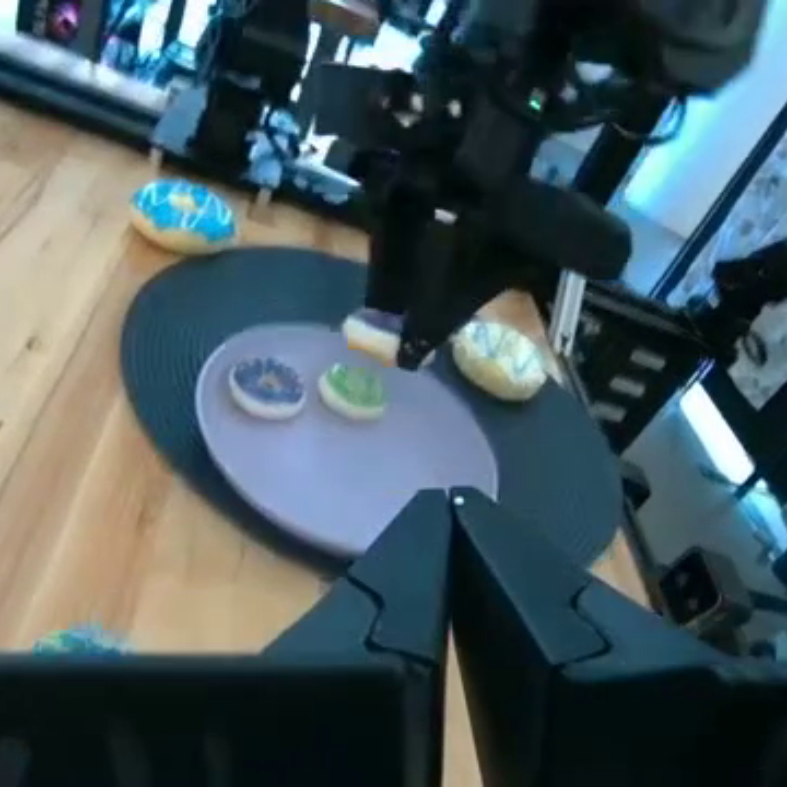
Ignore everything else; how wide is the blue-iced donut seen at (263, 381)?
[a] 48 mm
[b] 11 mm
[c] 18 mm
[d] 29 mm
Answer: [a] 48 mm
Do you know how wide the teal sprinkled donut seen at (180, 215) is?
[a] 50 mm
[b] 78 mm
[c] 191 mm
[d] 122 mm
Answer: [b] 78 mm
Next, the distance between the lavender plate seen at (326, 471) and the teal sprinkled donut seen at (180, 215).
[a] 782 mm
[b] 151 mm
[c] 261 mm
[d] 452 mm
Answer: [c] 261 mm
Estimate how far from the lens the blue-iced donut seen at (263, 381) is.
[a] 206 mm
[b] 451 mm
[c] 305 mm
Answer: [b] 451 mm
